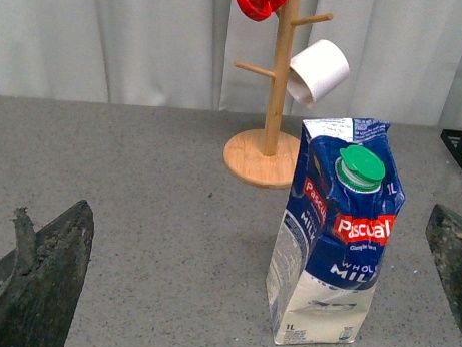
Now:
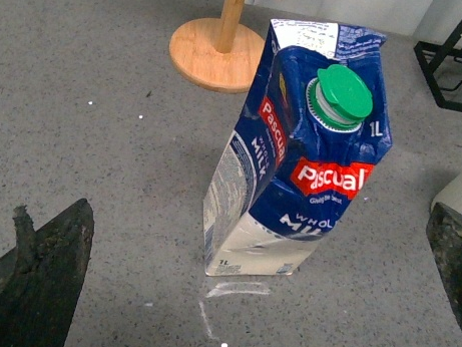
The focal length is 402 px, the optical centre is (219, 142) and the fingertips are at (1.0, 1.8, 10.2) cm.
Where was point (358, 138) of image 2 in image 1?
[379, 197]
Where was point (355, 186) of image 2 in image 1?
[383, 233]
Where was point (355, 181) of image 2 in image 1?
[383, 229]
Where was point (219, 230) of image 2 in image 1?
[283, 297]
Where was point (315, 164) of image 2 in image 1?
[348, 217]
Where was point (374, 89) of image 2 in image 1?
[385, 160]
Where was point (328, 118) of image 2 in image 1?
[353, 183]
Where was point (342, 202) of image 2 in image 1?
[376, 248]
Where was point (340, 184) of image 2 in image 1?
[372, 234]
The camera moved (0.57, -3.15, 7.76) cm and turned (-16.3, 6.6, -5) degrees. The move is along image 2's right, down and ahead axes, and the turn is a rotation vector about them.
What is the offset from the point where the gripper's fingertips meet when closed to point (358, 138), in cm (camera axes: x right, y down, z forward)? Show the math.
In image 1: (379, 197)
Lens distortion: small
Corrected for the turn = (379, 197) rotated by (16.3, -6.6, 5) degrees = (327, 93)
Disparity in y = 93 - 138 = -45 px
Pixels from centre = 93 - 142 = -49 px
Depth = (focal length × move down - pixels from centre × move ahead) / disparity = (402 × (-3.15) - (-49) × 7.76) / (-45) = (-1266.3 - (-380.24)) / (-45) = -886.06 / (-45) = 19.7 cm
Right of the camera = (x - centre x) × depth / focal length = (358 - 219) × 19.7 / 402 = 6.8 cm
Down from the camera = (y - centre y) × depth / focal length = (138 - 142) × 19.7 / 402 = -0.2 cm
Offset = (right, down, depth) - fingertips = (6.8, -0.2, 19.7) - (1.0, 1.8, 10.2) = (5.8, -2.0, 9.5) cm
Between the fingers? no
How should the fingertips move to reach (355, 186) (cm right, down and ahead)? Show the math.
In image 1: (383, 233)
Lens distortion: small
Corrected for the turn = (383, 233) rotated by (16.3, -6.6, 5) degrees = (324, 127)
Disparity in y = 127 - 186 = -59 px
Pixels from centre = 127 - 142 = -15 px
Depth = (focal length × move down - pixels from centre × move ahead) / disparity = (402 × (-3.15) - (-15) × 7.76) / (-59) = (-1266.3 - (-116.4)) / (-59) = -1149.9 / (-59) = 19.5 cm
Right of the camera = (x - centre x) × depth / focal length = (355 - 219) × 19.5 / 402 = 6.6 cm
Down from the camera = (y - centre y) × depth / focal length = (186 - 142) × 19.5 / 402 = 2.1 cm
Offset = (right, down, depth) - fingertips = (6.6, 2.1, 19.5) - (1.0, 1.8, 10.2) = (5.6, 0.3, 9.3) cm
Between the fingers? no
